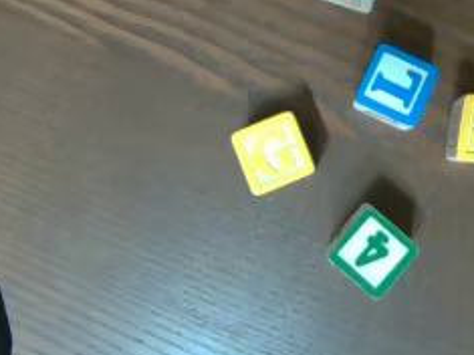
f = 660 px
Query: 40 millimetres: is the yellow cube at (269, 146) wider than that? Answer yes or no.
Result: no
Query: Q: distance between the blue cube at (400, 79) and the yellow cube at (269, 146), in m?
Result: 0.066 metres
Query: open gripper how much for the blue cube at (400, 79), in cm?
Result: 3.1 centimetres
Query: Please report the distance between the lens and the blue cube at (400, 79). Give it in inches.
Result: 11.7 inches
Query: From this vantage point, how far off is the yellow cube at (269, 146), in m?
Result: 0.295 metres
